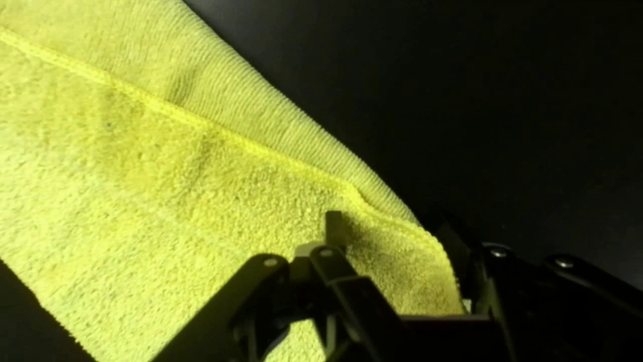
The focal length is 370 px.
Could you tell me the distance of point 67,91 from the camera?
0.588 ft

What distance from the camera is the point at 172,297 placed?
7.79 inches

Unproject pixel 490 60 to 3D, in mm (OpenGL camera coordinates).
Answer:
(71, 53, -159)

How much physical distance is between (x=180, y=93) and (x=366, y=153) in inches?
3.66

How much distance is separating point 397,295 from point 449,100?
0.095 meters

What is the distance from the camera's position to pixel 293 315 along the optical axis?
11.9 cm

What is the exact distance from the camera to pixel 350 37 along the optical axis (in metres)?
0.164

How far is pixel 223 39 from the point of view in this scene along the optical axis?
0.171 metres

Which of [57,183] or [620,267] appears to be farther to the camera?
[57,183]

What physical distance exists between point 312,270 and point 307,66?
0.314ft

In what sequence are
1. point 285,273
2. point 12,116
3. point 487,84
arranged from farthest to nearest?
point 12,116 → point 487,84 → point 285,273

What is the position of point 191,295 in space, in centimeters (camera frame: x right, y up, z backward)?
(-7.1, -6.0, -19.7)

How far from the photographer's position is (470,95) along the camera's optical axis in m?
0.163

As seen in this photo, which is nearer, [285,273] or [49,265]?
[285,273]

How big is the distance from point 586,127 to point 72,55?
24.0cm

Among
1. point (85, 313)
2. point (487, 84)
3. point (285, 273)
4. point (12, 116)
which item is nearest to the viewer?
point (285, 273)

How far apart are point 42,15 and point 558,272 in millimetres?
243

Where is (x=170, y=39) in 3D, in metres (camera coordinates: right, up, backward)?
(-0.071, 0.067, -0.171)

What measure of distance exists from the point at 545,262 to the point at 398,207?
0.065 metres

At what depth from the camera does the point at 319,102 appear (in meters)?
0.171

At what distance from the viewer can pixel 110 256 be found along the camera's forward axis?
19.7 cm

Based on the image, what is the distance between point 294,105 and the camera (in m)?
0.172
